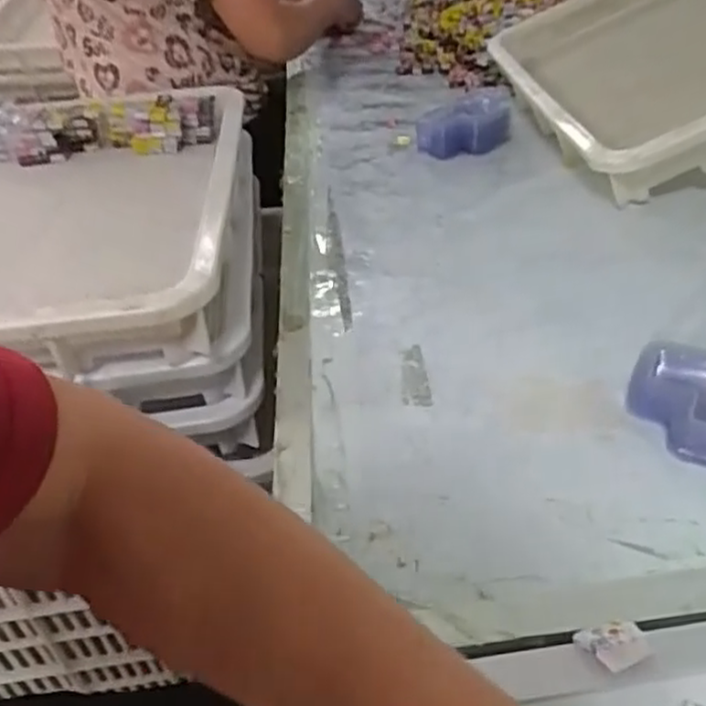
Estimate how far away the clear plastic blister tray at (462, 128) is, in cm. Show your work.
Edge pixels: (416, 131), (509, 118)
True size: about 11.5 cm
Apparent size = sqrt((509 - 416)^2 + (131 - 118)^2) = 94 px
Focal length: about 720 px
Distance from the camera = focal length * true size / apparent size = 720 * 11.5 / 94 = 88.1 cm
